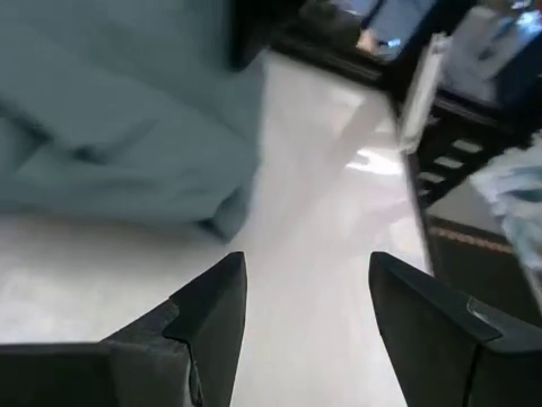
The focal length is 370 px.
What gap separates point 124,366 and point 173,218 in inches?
8.05

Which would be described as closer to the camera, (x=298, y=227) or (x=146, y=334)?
(x=146, y=334)

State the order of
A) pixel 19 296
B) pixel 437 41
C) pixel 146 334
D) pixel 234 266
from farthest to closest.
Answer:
pixel 437 41 > pixel 19 296 > pixel 234 266 > pixel 146 334

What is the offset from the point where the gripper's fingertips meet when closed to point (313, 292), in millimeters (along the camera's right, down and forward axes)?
(24, 54, 196)

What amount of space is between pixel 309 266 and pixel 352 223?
7.8 centimetres

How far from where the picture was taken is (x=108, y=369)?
0.119 ft

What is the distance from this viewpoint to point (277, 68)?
0.475 metres

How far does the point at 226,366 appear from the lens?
8.2cm

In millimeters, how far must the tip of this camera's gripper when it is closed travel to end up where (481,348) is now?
57

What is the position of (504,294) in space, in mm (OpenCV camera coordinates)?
(1107, 432, 1706)

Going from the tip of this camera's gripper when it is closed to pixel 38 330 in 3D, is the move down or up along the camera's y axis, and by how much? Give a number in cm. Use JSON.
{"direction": "down", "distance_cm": 5.5}

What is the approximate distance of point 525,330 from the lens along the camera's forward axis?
6.1cm

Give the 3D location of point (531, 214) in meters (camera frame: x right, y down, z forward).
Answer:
(1.488, 0.062, 2.057)

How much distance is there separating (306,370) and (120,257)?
0.517ft

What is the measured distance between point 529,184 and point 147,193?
8.068 ft

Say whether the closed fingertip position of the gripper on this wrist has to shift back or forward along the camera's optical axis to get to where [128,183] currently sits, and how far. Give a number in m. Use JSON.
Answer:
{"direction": "forward", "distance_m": 0.111}

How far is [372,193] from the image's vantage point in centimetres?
40.9

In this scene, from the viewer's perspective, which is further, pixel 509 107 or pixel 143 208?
pixel 509 107

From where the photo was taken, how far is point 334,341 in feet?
0.942

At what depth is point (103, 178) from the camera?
8.36 inches

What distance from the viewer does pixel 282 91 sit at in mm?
452

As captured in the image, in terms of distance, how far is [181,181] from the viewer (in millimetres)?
240

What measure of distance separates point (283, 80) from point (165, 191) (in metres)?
0.289

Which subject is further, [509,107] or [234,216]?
[509,107]

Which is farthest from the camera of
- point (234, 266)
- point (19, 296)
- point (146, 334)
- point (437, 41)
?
point (437, 41)

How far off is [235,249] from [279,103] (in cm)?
20.8

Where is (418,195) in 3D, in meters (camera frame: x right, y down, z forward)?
(0.178, -0.010, 0.440)
